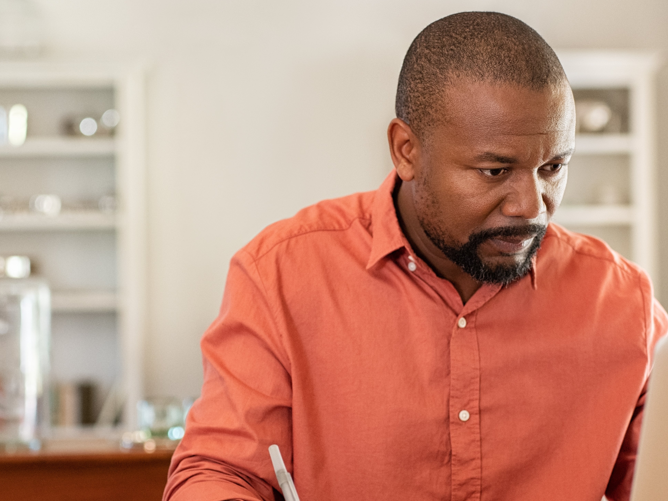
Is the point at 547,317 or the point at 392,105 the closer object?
the point at 547,317

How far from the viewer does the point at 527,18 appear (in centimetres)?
463

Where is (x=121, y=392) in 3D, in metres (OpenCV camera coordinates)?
(-0.90, 0.60, 4.46)

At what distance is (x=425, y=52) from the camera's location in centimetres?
132

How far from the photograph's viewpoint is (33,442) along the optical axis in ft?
7.33

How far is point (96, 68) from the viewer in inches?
173

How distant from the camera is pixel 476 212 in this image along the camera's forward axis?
1214mm

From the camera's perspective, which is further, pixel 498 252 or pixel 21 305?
pixel 21 305

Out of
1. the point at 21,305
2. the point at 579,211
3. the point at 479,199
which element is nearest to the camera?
the point at 479,199

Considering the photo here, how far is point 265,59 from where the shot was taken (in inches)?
183

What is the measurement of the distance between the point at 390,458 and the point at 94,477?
103cm

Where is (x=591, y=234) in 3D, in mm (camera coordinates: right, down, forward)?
(1144, -73, 4599)

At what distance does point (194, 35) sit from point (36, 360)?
2692 mm

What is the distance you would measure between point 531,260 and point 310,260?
0.29 metres

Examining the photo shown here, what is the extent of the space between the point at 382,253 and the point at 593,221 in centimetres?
316

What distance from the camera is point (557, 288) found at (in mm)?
1383

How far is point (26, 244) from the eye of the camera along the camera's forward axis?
14.9 ft

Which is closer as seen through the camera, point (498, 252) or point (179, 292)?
point (498, 252)

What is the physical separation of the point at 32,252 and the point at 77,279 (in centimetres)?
22

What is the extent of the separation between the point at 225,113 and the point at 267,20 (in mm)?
449

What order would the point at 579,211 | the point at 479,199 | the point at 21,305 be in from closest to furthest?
the point at 479,199 < the point at 21,305 < the point at 579,211

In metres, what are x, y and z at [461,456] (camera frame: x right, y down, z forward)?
(0.16, 0.26, 1.29)

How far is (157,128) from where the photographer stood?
15.2ft
